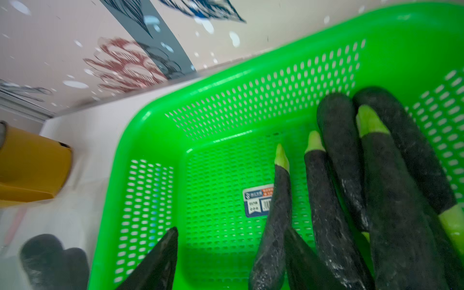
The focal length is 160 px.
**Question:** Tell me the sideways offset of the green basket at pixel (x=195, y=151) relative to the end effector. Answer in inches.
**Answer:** left: 2.5 inches

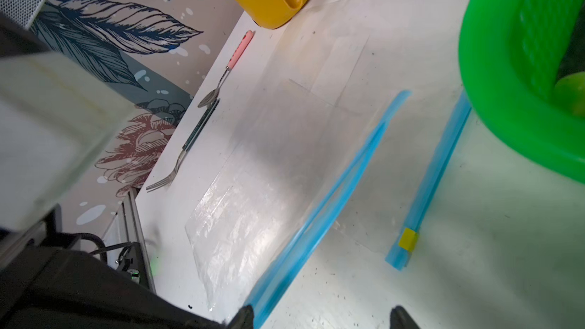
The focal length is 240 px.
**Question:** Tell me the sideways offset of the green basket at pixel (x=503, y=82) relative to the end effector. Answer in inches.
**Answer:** right: 2.6 inches

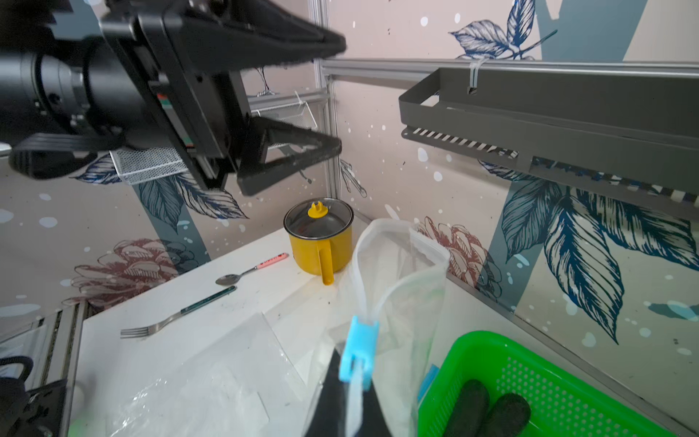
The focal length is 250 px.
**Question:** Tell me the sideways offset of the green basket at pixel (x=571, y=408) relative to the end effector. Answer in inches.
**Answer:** right: 11.6 inches

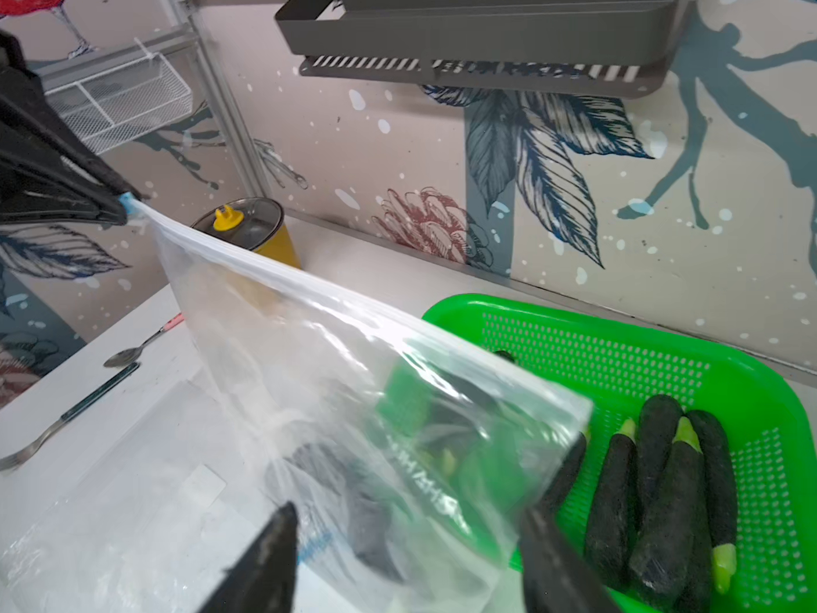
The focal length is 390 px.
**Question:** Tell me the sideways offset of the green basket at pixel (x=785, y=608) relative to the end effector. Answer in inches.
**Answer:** right: 10.9 inches

